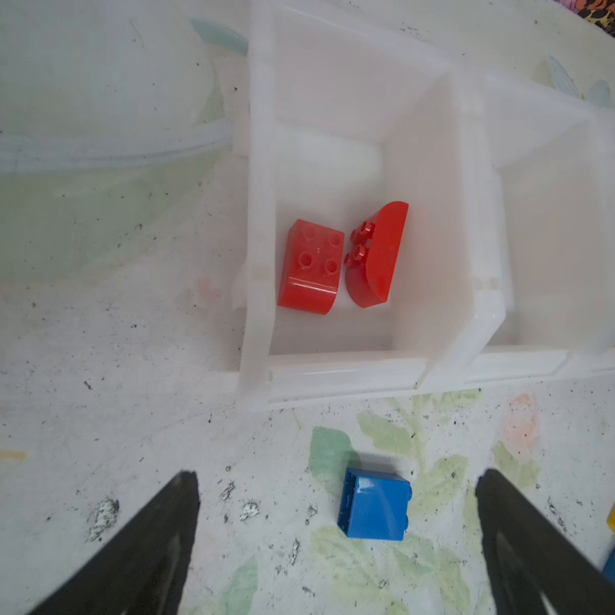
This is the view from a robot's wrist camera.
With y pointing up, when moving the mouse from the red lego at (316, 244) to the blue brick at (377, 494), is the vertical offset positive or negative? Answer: Negative.
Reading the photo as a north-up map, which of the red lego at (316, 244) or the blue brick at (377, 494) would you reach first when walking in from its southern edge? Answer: The blue brick.
